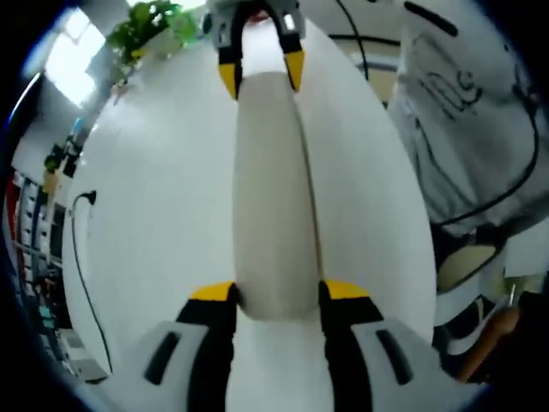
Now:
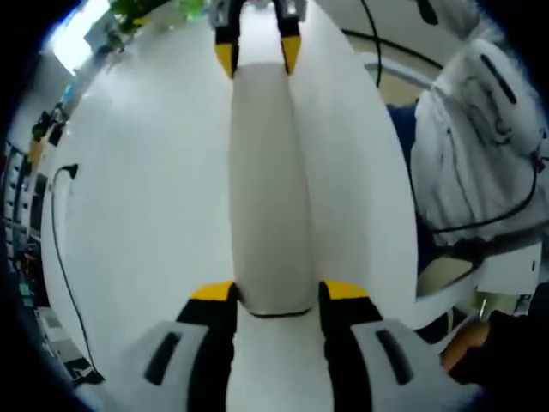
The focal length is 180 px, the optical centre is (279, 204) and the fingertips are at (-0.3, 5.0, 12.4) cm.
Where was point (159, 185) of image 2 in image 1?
[172, 202]
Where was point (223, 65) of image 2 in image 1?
[227, 86]
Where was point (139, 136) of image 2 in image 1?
[150, 159]
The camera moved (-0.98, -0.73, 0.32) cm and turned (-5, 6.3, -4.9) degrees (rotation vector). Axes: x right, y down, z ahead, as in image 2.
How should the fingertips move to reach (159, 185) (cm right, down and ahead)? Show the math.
Match in image 1: (172, 202)
Lens distortion: too large to triangulate
Depth ≈ 16.3 cm
Right of the camera ≈ -13.0 cm
Down from the camera ≈ -2.0 cm
Offset = (right, down, depth) − fingertips = (-13.0, -2.0, 16.3) − (-0.3, 5.0, 12.4) = (-12.7, -7.0, 3.9) cm
Is that point where the fingertips would close? no
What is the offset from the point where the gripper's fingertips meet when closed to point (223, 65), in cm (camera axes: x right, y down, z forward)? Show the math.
Match in image 1: (227, 86)
Lens distortion: too large to triangulate
Depth ≈ 14.2 cm
Right of the camera ≈ -6.0 cm
Down from the camera ≈ -14.8 cm
Offset = (right, down, depth) − fingertips = (-6.0, -14.8, 14.2) − (-0.3, 5.0, 12.4) = (-5.7, -19.8, 1.8) cm
Is that point where the fingertips would close? no
